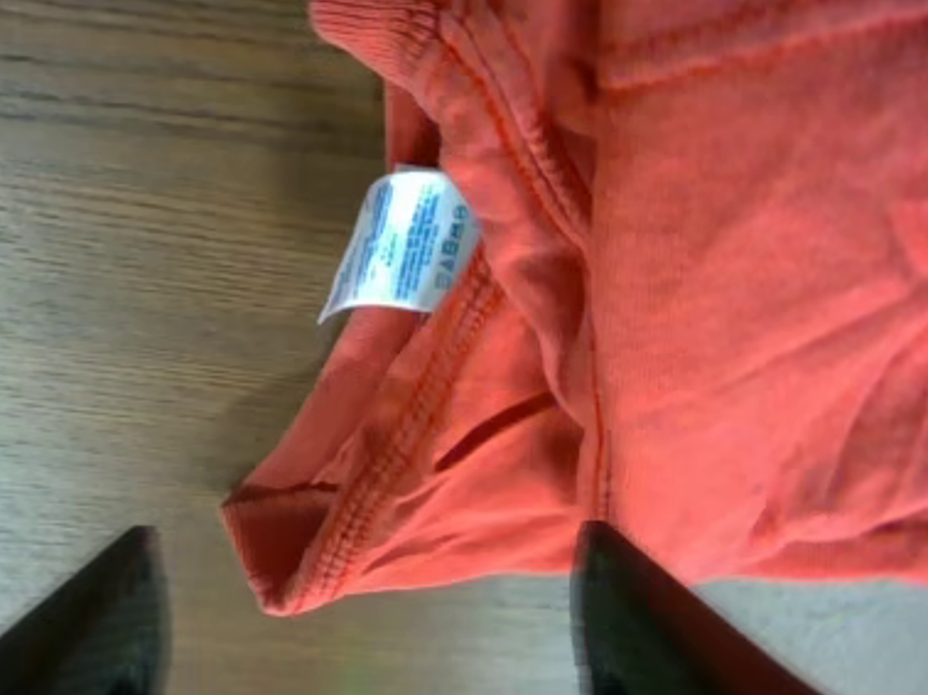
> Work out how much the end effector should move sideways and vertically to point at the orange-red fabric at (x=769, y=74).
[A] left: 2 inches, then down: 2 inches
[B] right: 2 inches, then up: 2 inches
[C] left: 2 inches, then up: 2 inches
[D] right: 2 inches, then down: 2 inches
B
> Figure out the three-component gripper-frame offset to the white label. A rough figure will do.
right: 0 inches, then up: 0 inches, then forward: 3 inches
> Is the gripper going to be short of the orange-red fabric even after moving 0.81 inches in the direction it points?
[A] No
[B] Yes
B
